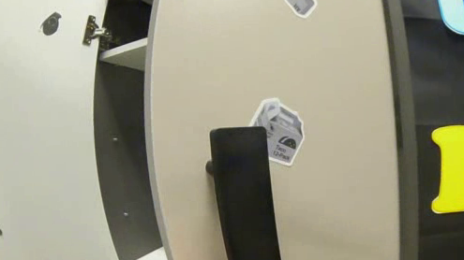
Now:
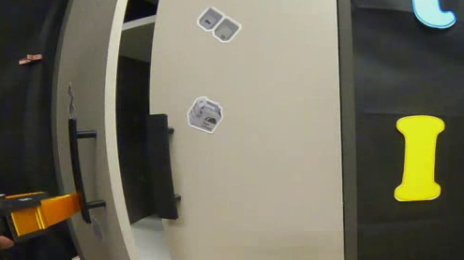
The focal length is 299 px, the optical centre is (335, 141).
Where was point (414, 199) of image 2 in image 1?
[451, 211]
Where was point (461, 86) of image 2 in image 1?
out of view
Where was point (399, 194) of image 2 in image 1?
[436, 206]
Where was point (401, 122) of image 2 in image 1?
[437, 134]
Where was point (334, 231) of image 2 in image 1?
[392, 251]
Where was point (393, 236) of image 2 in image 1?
[431, 248]
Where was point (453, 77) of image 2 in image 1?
out of view
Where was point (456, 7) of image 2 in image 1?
out of view
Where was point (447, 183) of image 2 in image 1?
out of view
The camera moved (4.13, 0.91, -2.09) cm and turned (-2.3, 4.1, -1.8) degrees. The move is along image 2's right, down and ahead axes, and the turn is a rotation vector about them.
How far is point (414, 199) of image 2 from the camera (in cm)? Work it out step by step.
Match in image 1: (451, 211)
Lens distortion: too large to triangulate
Estimated depth ≈ 100.6 cm
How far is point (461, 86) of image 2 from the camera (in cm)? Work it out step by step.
Match in image 1: out of view, so can't triangulate
Estimated depth ≈ 98.8 cm
